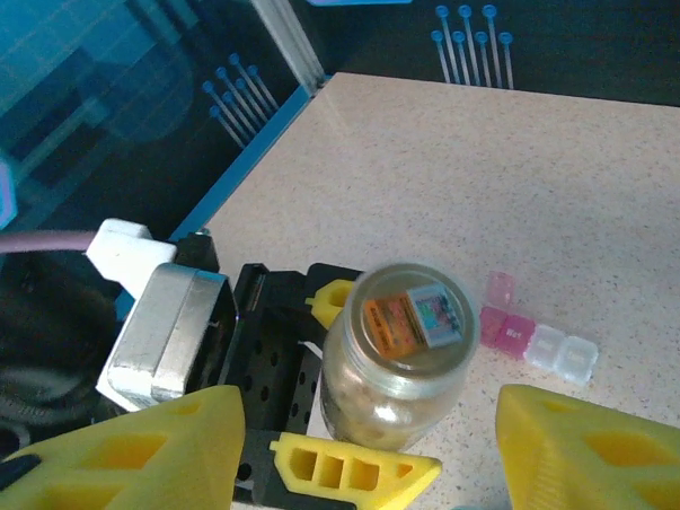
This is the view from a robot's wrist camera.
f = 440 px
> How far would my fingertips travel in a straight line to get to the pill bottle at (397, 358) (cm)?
3 centimeters
